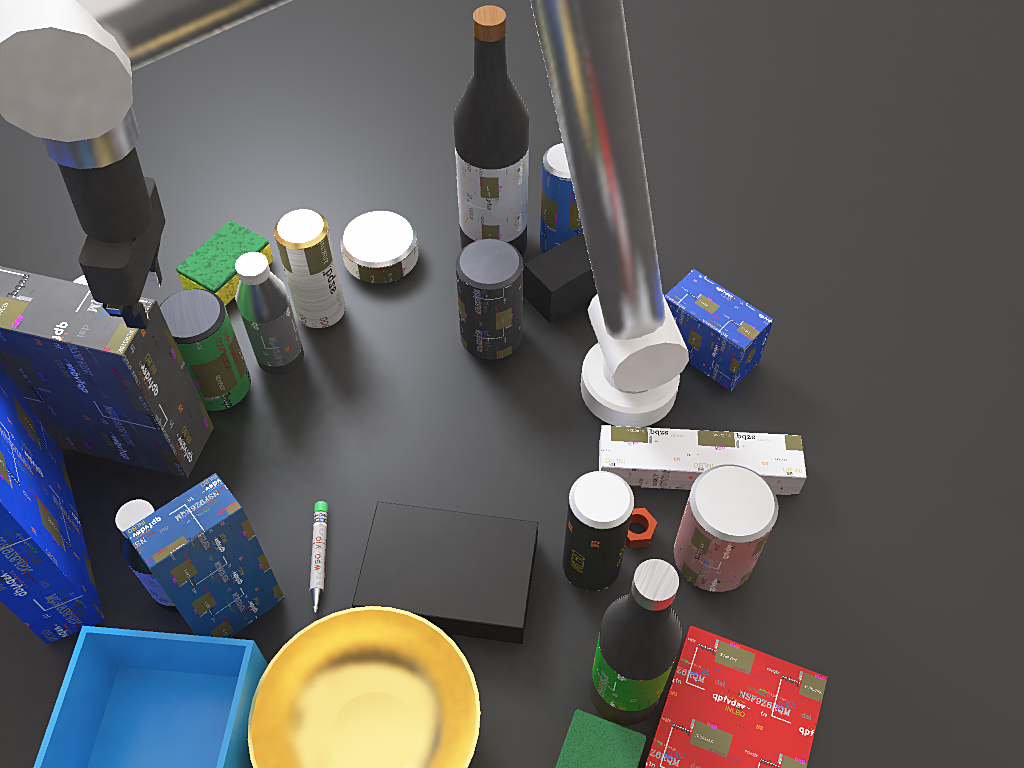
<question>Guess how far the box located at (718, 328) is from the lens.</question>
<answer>around 992 millimetres</answer>
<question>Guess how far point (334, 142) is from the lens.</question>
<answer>around 1250 millimetres</answer>
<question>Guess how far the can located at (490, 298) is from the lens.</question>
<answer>around 972 millimetres</answer>
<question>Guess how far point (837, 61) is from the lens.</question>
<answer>around 1342 millimetres</answer>
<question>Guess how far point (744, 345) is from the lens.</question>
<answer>around 980 millimetres</answer>
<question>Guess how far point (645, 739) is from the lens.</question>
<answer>around 802 millimetres</answer>
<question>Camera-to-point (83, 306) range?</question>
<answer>around 840 millimetres</answer>
